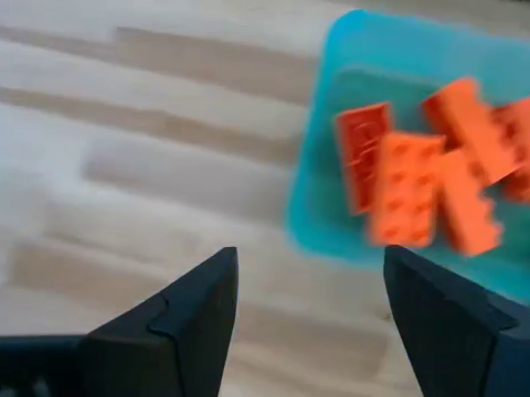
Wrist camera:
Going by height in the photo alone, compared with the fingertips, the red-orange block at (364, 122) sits higher.
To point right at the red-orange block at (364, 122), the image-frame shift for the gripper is up.
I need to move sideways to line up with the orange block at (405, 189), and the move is 0.06 meters right.
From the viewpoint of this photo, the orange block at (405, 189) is 0.21 meters away.
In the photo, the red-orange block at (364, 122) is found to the right of the gripper.
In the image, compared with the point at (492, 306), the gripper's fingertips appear higher.
